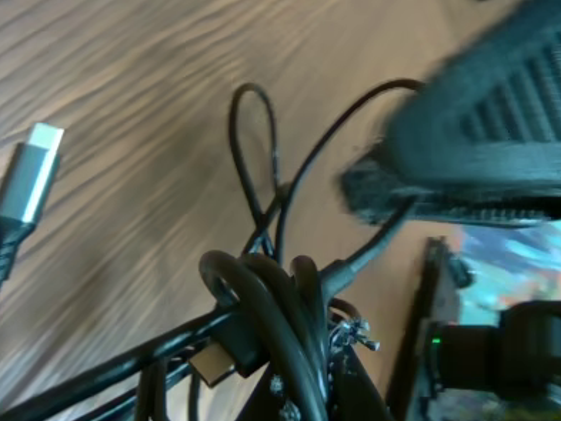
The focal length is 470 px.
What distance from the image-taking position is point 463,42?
779mm

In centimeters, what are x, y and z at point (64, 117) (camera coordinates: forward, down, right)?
(23.7, -4.6, -10.5)

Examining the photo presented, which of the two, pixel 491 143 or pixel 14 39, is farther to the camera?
pixel 14 39

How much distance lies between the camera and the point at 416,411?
0.421m

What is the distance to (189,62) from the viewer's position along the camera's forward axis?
30.4 centimetres

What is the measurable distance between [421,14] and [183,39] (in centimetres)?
48.5

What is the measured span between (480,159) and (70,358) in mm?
205

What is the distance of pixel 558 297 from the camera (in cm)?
105.3

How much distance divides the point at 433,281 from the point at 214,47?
346 mm

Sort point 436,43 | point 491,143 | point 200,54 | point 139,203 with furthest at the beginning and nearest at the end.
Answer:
point 436,43 > point 200,54 > point 139,203 > point 491,143

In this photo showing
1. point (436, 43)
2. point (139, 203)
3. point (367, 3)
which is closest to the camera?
point (139, 203)

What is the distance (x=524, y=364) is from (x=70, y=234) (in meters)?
0.352

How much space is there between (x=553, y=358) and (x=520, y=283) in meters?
0.814

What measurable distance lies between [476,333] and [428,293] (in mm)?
82

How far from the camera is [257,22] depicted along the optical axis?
362 millimetres

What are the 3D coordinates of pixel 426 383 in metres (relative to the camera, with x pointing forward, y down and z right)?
(0.435, 0.165, 0.139)

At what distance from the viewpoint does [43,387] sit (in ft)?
0.702

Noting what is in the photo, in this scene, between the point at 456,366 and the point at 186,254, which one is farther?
the point at 456,366

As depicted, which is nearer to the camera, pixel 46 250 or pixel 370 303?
pixel 46 250

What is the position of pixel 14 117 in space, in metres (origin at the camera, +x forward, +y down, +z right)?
(0.219, -0.042, -0.119)

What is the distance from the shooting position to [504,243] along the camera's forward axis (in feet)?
3.449

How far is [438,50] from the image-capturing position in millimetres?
698

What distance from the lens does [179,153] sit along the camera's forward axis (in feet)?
0.945
